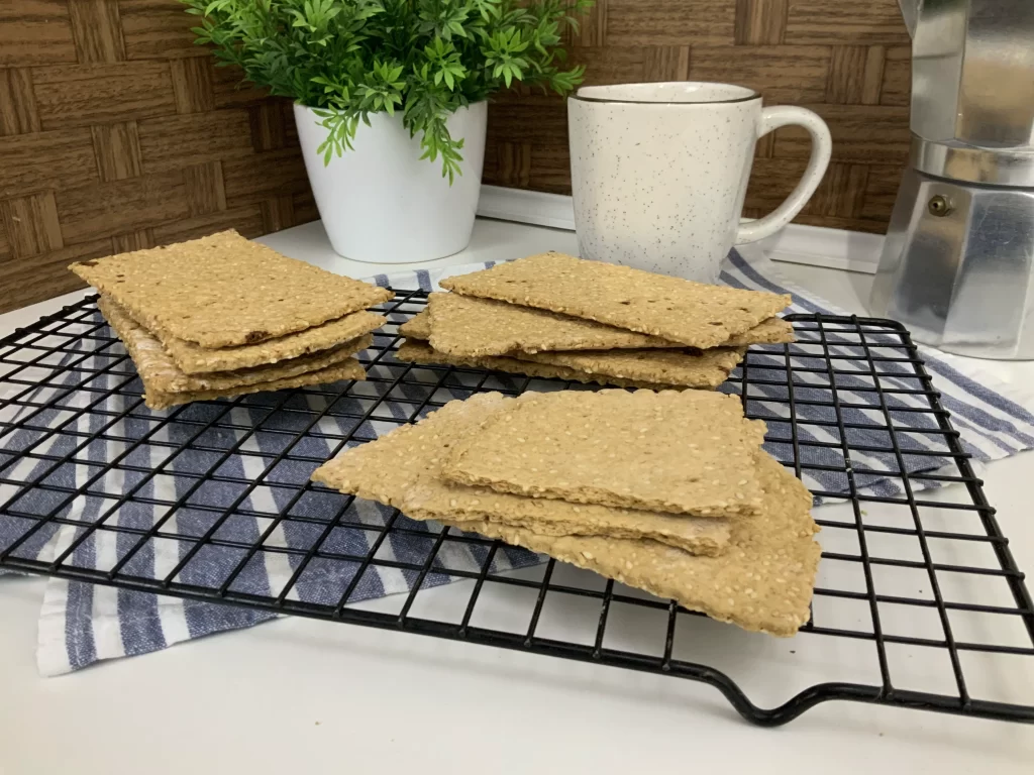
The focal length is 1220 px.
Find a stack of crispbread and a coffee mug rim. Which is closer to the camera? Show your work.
Stack of crispbread: pixel (610, 492), depth ≈ 36.7 cm
Coffee mug rim: pixel (666, 101), depth ≈ 55.9 cm
Compare the depths: 36.7 < 55.9
Closer to the camera: stack of crispbread
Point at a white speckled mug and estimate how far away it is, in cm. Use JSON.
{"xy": [676, 173], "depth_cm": 53.9}
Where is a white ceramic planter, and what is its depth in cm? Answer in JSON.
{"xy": [394, 189], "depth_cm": 60.8}
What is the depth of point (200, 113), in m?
0.630
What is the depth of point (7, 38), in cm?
54.3
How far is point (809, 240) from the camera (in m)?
0.636
